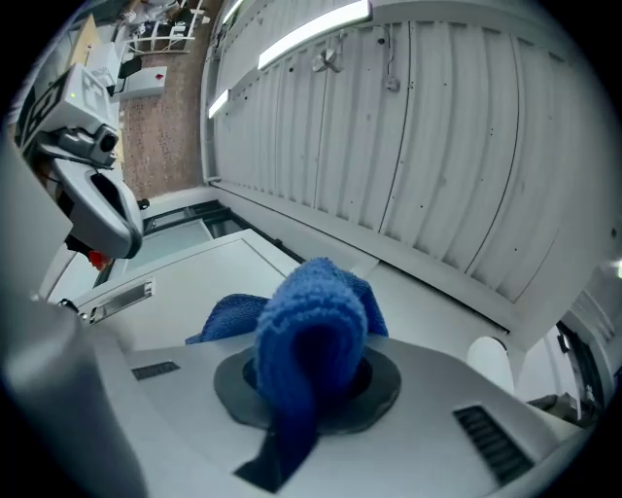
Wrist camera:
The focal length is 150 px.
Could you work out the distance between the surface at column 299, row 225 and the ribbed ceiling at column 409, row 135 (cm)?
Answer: Close to 113.5 cm.
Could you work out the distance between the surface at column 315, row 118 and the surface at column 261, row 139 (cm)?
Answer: Close to 104.4 cm.
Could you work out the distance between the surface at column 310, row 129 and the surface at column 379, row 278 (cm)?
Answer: Close to 148.6 cm.
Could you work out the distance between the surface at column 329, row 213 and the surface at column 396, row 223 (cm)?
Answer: Close to 63.1 cm.
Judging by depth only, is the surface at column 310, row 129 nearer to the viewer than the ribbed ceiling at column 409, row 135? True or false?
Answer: false
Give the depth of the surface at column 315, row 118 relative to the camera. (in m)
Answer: 1.145 m, roughly.
